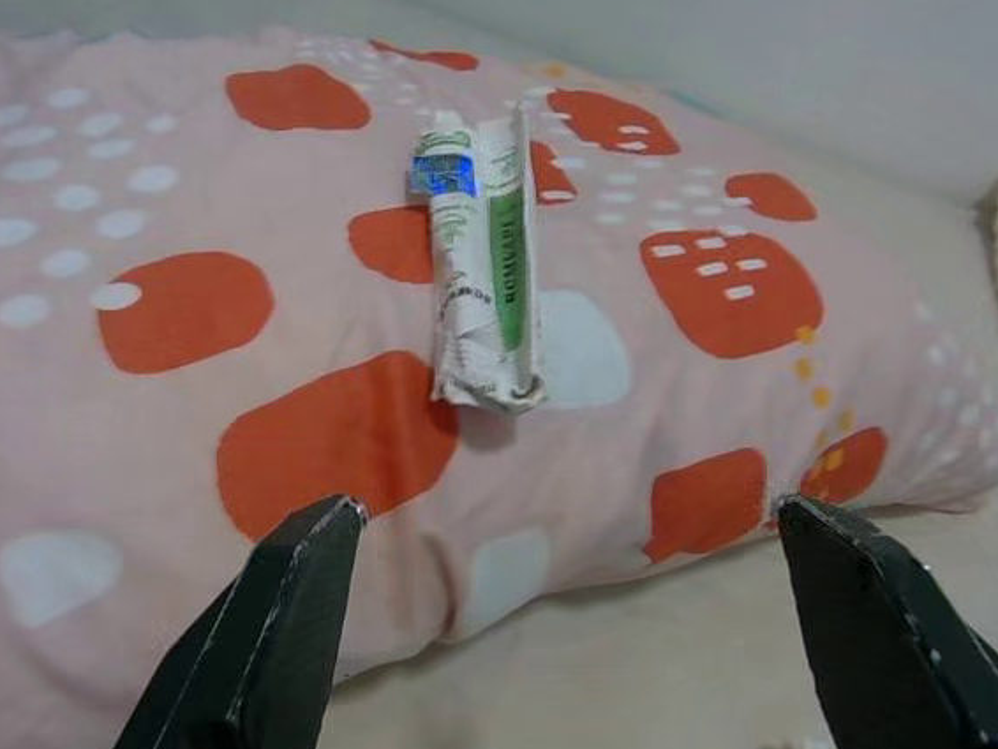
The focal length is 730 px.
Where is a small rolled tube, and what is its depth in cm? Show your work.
Pixel: (480, 266)
Opposite edges: (434, 267), (532, 257)
Size in the image = √((532 − 434)² + (267 − 257)²) = 99 px
True size ≈ 3.4 cm
Depth = focal length × true size ÷ size in the image = 730 × 3.4 ÷ 99 = 25.1 cm
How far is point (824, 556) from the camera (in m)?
0.10
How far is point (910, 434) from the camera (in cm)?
35.1
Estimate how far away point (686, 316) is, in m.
0.29
